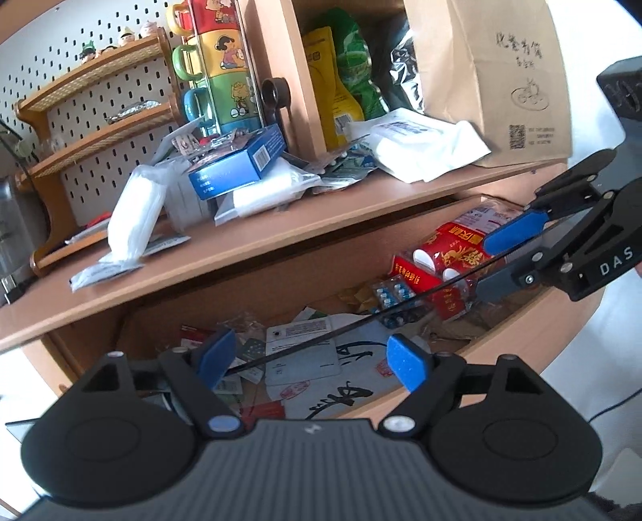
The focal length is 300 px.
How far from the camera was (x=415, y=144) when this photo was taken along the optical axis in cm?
28.2

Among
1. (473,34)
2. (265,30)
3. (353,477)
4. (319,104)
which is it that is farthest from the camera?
(319,104)

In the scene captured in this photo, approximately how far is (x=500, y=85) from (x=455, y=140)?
4.49 inches

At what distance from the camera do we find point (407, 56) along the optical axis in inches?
15.49

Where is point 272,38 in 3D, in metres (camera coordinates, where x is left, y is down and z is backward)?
(0.051, -0.305, -0.313)

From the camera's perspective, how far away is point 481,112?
271 mm

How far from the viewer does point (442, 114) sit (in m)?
0.34

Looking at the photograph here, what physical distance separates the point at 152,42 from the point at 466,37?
0.44 metres

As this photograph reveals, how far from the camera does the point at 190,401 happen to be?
6.6 centimetres

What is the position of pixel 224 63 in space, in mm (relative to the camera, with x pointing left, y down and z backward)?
(120, -283, -336)

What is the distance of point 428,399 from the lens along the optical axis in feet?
0.22

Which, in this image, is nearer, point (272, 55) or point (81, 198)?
point (272, 55)

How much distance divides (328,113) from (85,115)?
46.0 cm

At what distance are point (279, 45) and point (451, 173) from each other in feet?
0.87

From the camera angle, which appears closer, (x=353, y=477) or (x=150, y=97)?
(x=353, y=477)

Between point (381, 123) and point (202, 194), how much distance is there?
0.27 meters

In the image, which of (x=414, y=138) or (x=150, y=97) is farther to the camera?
(x=150, y=97)

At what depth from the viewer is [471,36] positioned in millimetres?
227

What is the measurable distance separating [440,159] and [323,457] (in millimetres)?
291

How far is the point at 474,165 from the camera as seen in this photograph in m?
0.31

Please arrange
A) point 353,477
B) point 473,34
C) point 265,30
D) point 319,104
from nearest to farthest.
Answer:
point 353,477, point 473,34, point 265,30, point 319,104

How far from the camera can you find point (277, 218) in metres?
0.27

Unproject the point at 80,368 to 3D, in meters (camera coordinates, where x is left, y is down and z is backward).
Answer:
(0.254, 0.114, -0.241)
